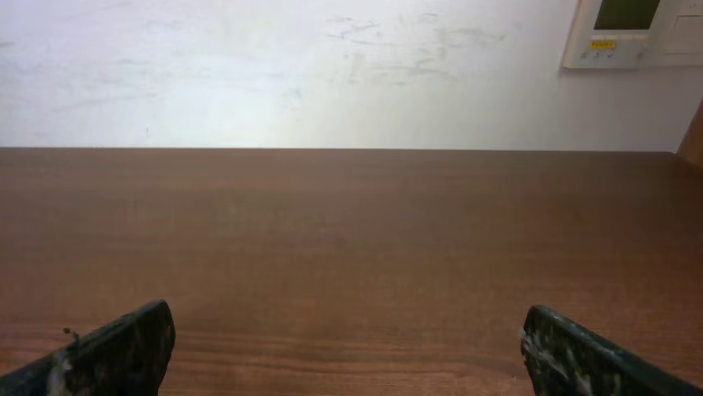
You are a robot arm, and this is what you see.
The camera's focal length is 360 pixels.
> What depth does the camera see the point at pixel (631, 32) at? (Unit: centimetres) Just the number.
51.5
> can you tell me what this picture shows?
a bare brown wood-look surface against a scuffed white wall, with two dark gripper fingers at the bottom corners and part of a white wall-mounted unit at the top right.
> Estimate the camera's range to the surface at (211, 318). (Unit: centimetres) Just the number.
30.7
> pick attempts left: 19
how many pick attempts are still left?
there are 19 pick attempts left.
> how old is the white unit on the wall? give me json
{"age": null, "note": "can't tell its age from a photo"}
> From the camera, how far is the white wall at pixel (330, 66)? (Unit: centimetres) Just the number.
55.7
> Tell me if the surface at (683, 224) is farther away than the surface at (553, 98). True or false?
false
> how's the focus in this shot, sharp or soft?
a bit soft
